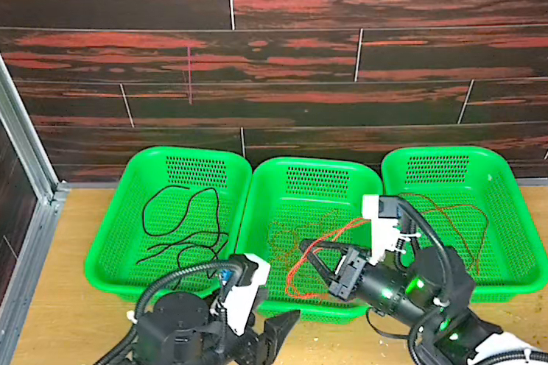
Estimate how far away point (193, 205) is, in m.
1.181
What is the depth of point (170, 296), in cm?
57.3
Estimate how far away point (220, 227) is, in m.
1.141
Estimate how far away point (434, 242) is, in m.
0.544
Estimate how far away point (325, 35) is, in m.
0.952
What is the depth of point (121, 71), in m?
1.011
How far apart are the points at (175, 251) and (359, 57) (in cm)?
51.8
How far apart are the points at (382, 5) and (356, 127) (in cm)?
27.3
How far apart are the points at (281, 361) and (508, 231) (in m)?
0.526
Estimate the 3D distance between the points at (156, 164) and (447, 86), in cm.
61.5
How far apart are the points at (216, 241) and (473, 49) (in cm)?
60.8
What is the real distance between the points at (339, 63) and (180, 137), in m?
0.367
